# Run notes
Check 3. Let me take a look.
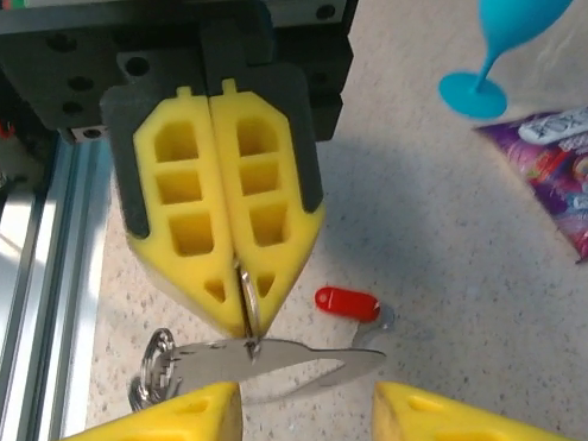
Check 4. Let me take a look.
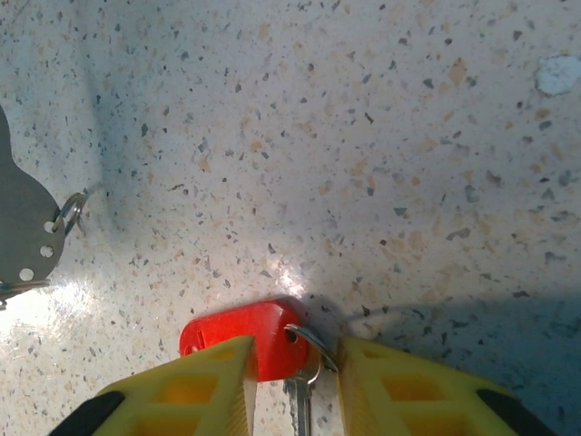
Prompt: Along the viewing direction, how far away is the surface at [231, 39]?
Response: In camera coordinates, the surface at [231, 39] has a depth of 10.4 centimetres.

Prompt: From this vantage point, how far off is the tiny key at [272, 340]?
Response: The tiny key at [272, 340] lies at roughly 9.7 centimetres from the camera.

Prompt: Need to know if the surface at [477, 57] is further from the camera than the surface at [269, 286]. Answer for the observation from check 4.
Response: No.

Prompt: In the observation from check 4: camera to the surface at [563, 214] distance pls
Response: The surface at [563, 214] sits 7.0 centimetres from the camera.

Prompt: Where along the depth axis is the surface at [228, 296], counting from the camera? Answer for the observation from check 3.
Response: From where the picture was taken, the surface at [228, 296] is about 11.7 centimetres away.

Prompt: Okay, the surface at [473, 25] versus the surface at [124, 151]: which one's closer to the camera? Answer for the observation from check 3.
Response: Of the surface at [124, 151] and the surface at [473, 25], the one nearer the lens is the surface at [124, 151].

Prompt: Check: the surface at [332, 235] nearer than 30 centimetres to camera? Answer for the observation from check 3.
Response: No.

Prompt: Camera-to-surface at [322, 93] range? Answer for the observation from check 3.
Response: As far as I can tell, the surface at [322, 93] is 16.6 centimetres from the camera.

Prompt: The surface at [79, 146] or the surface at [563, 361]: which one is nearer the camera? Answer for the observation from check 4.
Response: Weighing the surface at [79, 146] against the surface at [563, 361] for camera distance, the nearer is the surface at [563, 361].

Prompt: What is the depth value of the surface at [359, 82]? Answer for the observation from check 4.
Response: The estimated depth of the surface at [359, 82] from the camera is 8.7 centimetres.

